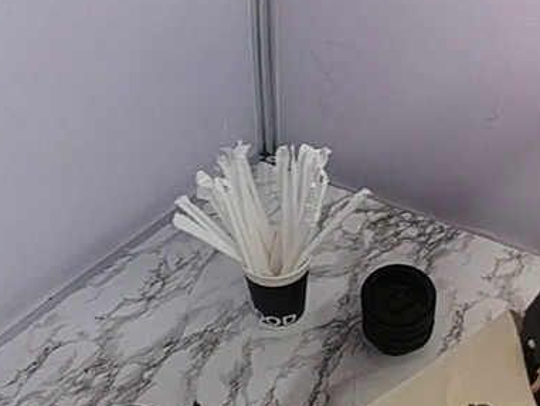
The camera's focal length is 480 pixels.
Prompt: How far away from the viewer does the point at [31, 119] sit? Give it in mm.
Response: Depth: 584 millimeters.

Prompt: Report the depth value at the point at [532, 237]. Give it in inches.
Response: It's roughly 29.6 inches from the lens.

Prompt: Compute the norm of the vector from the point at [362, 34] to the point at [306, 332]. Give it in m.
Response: I'd say 0.503 meters.

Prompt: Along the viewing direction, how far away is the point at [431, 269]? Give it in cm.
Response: Its depth is about 67.5 centimeters.

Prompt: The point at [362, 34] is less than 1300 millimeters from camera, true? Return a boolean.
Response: true

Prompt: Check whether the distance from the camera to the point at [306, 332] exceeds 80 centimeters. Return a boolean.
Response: false

